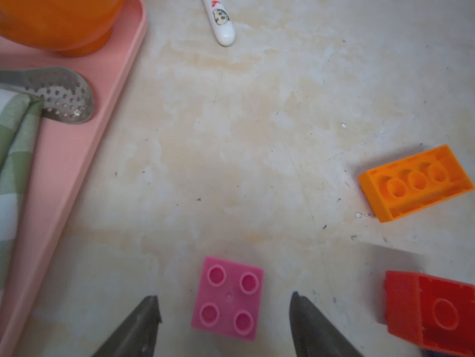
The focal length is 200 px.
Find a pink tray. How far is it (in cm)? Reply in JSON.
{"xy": [67, 144], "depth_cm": 13.1}
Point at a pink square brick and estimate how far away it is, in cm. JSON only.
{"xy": [227, 304], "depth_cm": 9.9}
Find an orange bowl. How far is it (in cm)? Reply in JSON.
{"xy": [65, 26], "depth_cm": 11.6}
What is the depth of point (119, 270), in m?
0.11
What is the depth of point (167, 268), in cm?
11.6
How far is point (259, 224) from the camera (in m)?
0.12
